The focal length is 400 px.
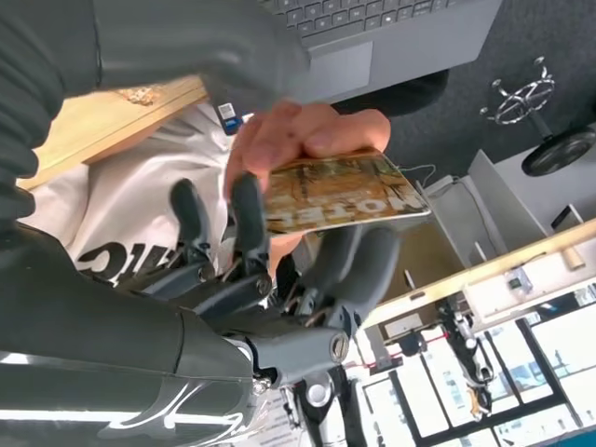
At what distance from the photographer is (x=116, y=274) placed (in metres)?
0.541

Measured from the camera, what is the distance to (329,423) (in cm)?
155.3

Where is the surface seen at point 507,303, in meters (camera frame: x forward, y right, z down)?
(2.705, 1.441, 0.549)

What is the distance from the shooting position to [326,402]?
5.163 feet

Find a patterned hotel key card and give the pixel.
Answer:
(344,191)

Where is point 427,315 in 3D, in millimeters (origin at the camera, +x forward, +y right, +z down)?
(4661, 1531, 1080)

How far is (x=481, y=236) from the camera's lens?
9.554ft

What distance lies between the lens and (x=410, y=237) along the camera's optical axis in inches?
115.63

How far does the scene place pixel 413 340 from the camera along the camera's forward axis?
189.36 inches

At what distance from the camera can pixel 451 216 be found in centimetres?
302.3

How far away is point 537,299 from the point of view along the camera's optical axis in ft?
8.710
